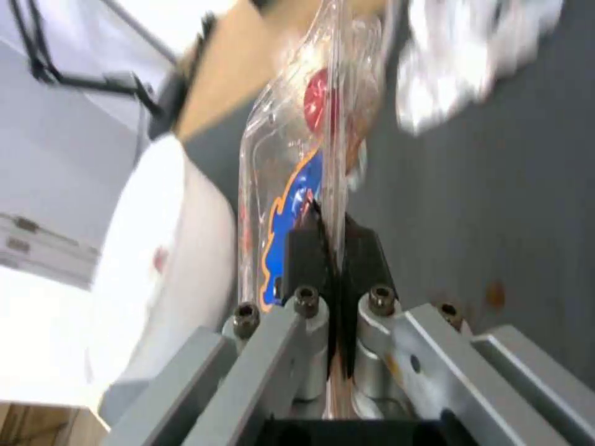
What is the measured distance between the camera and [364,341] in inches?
3.58

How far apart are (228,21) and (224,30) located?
0.017 meters

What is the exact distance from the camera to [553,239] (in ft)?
0.522

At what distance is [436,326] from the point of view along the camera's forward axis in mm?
75

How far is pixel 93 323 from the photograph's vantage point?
0.383 m

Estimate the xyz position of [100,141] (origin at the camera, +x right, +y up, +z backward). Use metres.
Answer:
(-0.707, 0.219, -1.066)

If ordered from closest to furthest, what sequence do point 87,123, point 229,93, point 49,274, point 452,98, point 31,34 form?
point 452,98
point 229,93
point 31,34
point 49,274
point 87,123

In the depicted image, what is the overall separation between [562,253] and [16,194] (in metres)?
1.157

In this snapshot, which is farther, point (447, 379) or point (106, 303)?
point (106, 303)

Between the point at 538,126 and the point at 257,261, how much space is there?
176mm

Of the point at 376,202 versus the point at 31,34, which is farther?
the point at 31,34

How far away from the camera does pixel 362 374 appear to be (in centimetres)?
9.5

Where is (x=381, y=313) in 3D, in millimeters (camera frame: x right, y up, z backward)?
(25, -20, -89)

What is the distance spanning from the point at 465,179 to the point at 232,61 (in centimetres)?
47.5

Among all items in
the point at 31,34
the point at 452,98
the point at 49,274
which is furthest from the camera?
the point at 49,274

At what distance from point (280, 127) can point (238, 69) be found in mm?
414

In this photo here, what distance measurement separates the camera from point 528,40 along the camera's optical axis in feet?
0.628

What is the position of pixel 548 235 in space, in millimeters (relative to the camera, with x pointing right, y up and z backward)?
(135, -5, -161)

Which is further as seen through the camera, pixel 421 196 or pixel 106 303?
pixel 106 303

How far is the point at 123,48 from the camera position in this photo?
0.841 meters

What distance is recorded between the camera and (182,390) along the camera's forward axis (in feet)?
0.218

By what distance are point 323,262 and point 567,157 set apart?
0.512 ft

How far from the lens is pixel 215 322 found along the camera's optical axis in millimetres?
325
